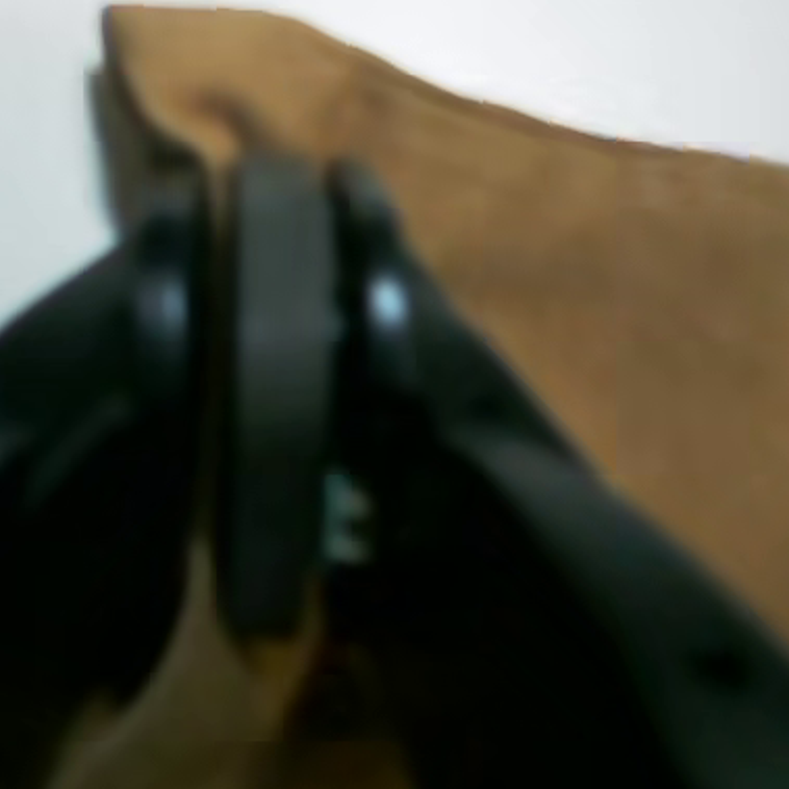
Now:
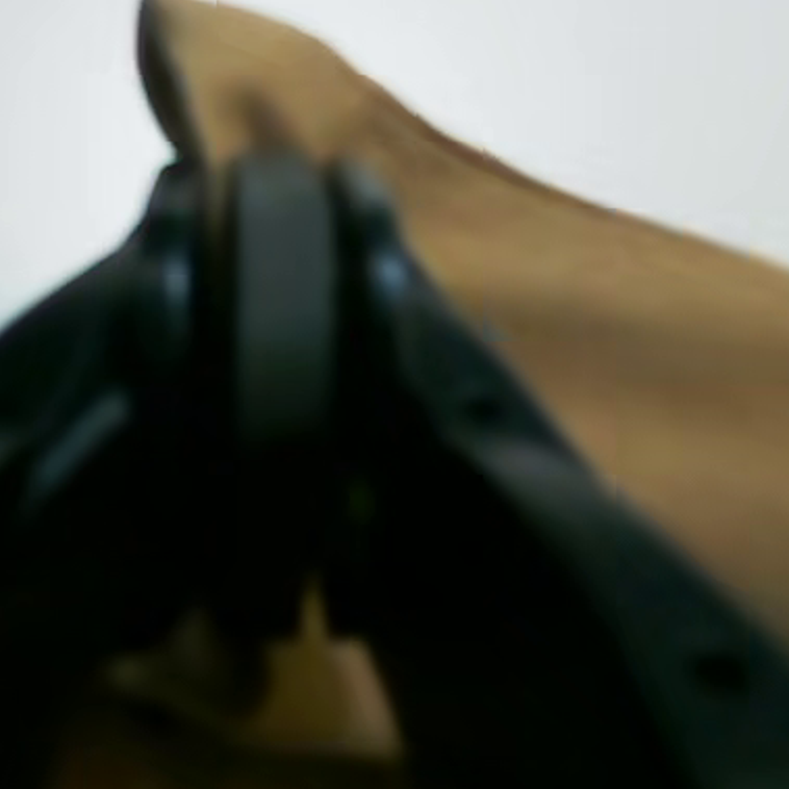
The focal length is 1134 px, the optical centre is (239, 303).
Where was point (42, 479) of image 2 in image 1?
on the gripper
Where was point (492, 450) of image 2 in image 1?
on the gripper
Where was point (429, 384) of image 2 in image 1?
on the gripper
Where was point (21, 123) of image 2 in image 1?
hidden
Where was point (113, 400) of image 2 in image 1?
on the gripper
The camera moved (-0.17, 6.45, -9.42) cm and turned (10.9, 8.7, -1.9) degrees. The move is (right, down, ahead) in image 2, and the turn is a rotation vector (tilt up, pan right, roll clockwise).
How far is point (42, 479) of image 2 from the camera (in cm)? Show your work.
In image 1: it moves with the camera, so can't triangulate
Estimated depth ≈ 8.1 cm
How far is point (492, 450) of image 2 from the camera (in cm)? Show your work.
In image 1: it moves with the camera, so can't triangulate
Estimated depth ≈ 8.2 cm
